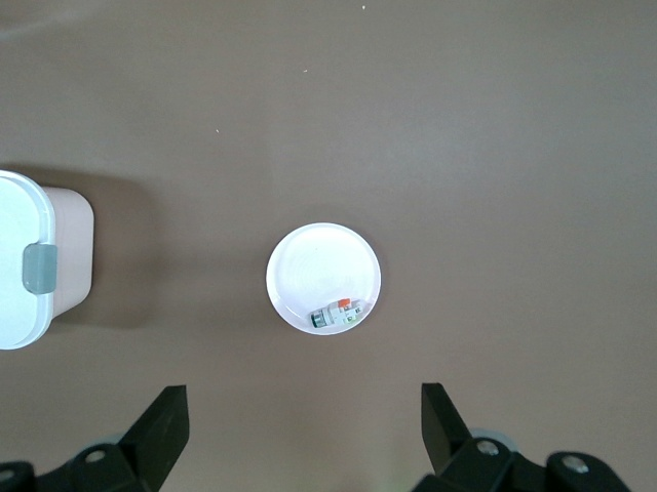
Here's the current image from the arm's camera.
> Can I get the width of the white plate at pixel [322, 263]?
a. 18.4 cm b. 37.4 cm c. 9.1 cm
a
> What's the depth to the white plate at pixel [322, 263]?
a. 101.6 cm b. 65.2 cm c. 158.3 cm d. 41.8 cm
b
